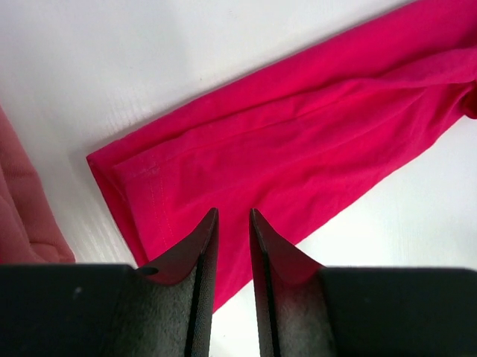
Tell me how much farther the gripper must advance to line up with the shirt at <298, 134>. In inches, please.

Looks like 4.3in.

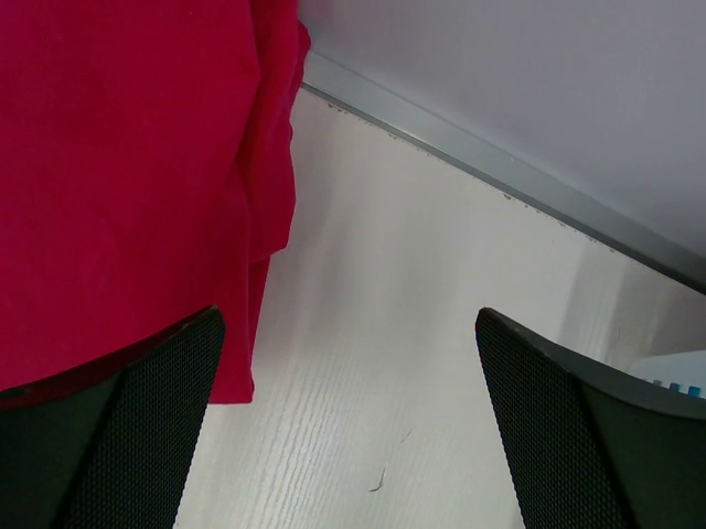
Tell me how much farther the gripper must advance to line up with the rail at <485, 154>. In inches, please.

Looks like 6.6in.

